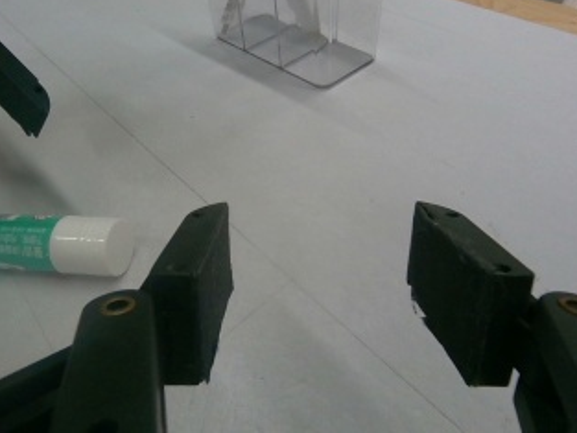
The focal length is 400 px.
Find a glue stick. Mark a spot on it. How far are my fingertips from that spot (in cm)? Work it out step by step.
Where the fingertips would meet: pixel (316, 242), depth: about 11.2 cm
Glue stick: pixel (19, 242), depth: about 16.6 cm
Ahead = object depth - fingertip depth = 16.6 - 11.2 = 5.4 cm
Right of the fingertips: about -12.0 cm
Down from the fingertips: about 0.4 cm
Total distance = sqrt(ahead^2 + right^2 + down^2) = sqrt(5.4^2 + (-12.0)^2 + 0.4^2) = 13.2 cm
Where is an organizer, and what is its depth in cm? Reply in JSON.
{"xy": [301, 34], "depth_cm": 25.2}
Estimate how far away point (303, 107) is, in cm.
25.7
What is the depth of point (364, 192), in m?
0.205
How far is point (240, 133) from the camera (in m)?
0.244
